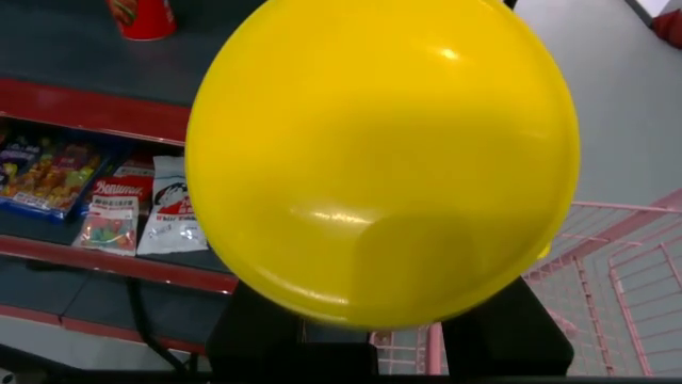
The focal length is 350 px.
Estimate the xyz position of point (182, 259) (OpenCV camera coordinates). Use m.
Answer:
(-0.310, 0.131, 0.687)

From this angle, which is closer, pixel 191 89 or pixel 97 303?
pixel 191 89

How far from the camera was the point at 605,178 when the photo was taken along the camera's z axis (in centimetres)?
169.9

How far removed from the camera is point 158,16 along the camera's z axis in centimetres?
39.4

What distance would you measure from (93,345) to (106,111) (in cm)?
98.3

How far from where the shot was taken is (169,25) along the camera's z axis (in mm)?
411

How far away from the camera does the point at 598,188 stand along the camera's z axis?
1.663 meters

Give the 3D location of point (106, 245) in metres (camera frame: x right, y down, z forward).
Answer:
(-0.462, 0.103, 0.685)

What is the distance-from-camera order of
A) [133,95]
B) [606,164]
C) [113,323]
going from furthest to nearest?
[606,164]
[113,323]
[133,95]

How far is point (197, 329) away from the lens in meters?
0.988

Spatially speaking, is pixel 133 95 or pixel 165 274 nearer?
pixel 133 95

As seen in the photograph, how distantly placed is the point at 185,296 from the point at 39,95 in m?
0.808

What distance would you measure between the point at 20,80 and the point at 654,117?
2.672 metres

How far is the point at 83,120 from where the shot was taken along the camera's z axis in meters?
0.356

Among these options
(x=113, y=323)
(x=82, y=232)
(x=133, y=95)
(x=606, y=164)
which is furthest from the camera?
(x=606, y=164)

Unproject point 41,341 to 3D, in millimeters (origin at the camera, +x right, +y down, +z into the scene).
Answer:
(-873, 432, 1017)

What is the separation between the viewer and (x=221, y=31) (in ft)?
1.443

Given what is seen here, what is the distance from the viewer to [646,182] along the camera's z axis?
5.581 feet

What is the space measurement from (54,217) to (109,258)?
0.478ft

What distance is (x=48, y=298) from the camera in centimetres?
100.9

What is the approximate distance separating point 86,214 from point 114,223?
64 millimetres

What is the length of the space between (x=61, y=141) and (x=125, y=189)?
0.245 metres

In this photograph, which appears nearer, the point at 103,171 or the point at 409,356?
the point at 103,171
